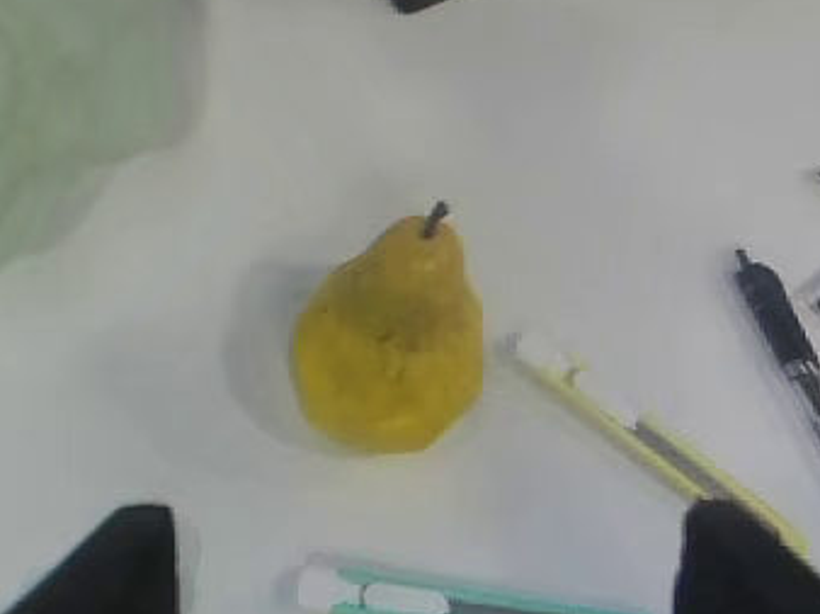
### the pear at [386, 343], width
Report lengths in millimeters. No need to be exact. Format: JSON
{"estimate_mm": 66}

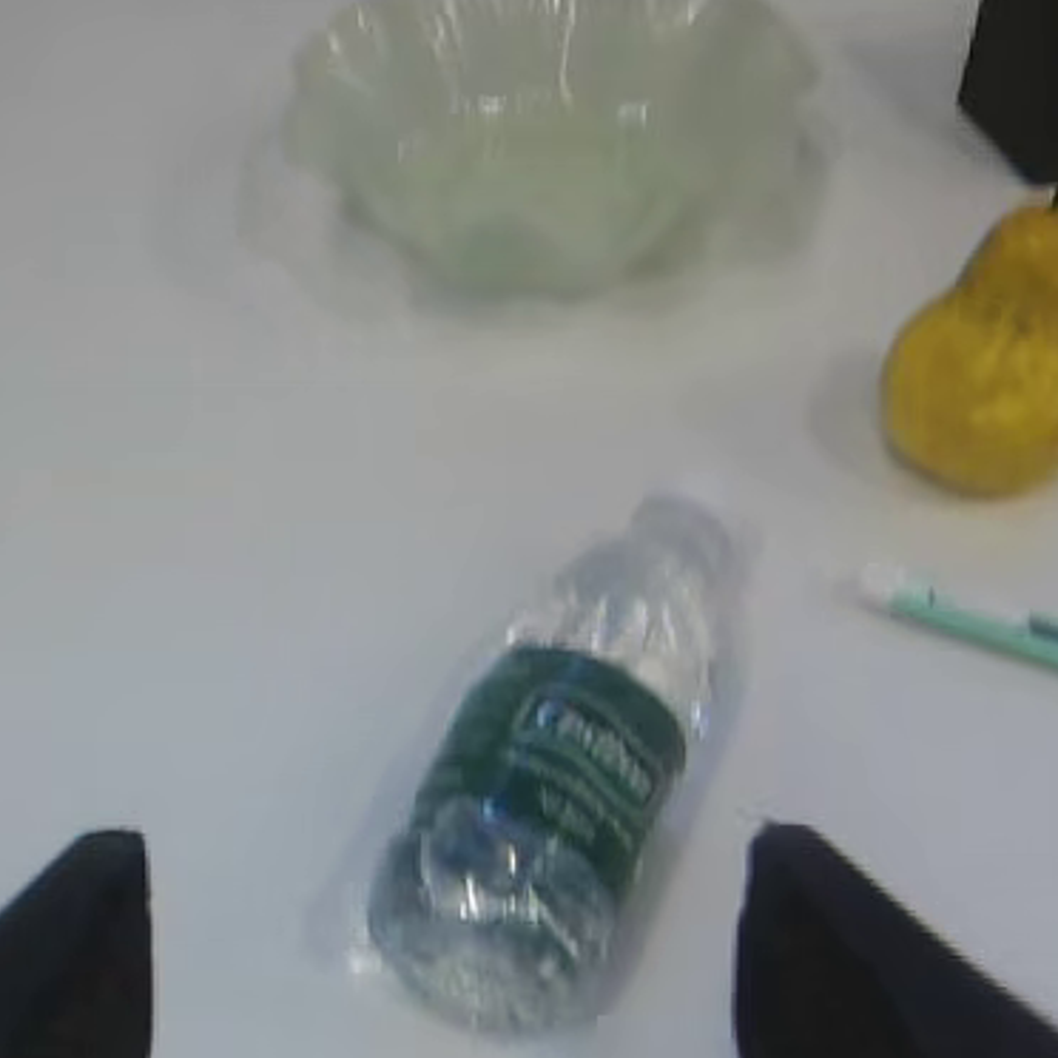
### the bottle at [501, 888], width
Report lengths in millimeters. No need to be exact. Format: JSON
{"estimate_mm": 59}

